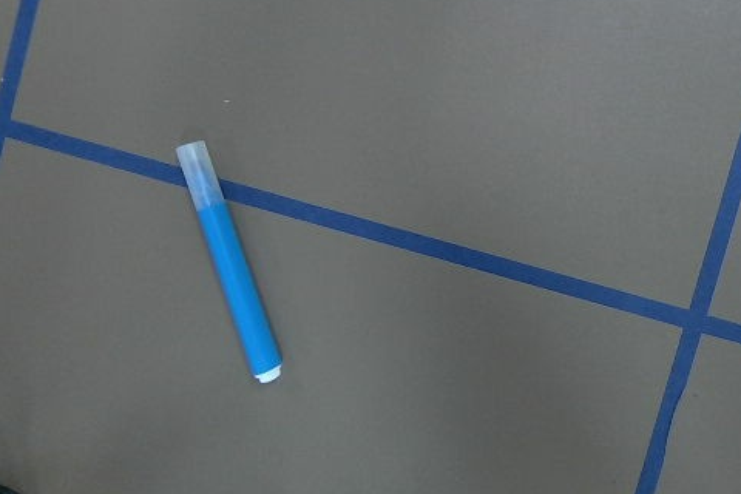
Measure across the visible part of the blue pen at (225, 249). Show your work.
Actual span ≈ 13.4 cm
Opposite edges: (187, 143), (272, 380)
Span in the image = √((272 - 187)² + (380 - 143)²) = 252 px
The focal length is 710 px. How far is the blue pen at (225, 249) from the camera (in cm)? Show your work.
Distance = focal length × actual span / span in the image = 710 × 13.4 / 252 = 37.8 cm
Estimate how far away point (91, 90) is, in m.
0.391
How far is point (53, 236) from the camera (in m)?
0.392
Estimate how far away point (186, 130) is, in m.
0.390
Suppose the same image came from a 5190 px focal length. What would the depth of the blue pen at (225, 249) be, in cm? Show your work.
Distance = focal length × actual span / span in the image = 5190 × 13.4 / 252 = 276.0 cm
